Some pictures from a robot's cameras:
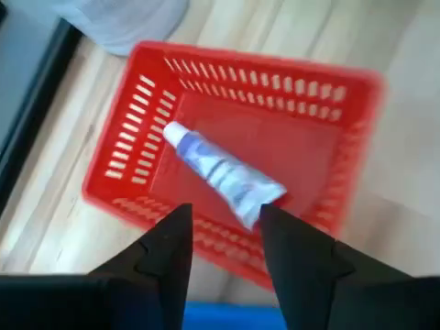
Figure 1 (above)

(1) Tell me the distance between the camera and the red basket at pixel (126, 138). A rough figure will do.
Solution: approximately 21 cm
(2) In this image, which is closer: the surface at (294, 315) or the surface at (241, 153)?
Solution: the surface at (294, 315)
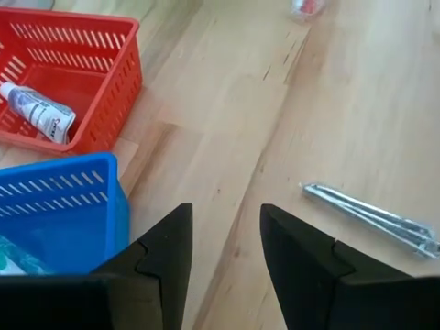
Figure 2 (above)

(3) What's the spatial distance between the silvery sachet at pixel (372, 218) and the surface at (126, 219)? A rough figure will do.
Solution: approximately 15 cm
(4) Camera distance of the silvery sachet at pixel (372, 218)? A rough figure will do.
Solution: approximately 18 cm
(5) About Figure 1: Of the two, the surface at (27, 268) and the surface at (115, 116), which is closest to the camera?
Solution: the surface at (115, 116)
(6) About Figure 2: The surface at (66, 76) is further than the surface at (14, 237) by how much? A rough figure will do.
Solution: approximately 7 cm
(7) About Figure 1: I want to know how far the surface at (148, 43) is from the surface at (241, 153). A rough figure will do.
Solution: approximately 10 cm
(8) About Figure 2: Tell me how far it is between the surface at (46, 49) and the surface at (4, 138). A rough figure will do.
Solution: approximately 11 cm
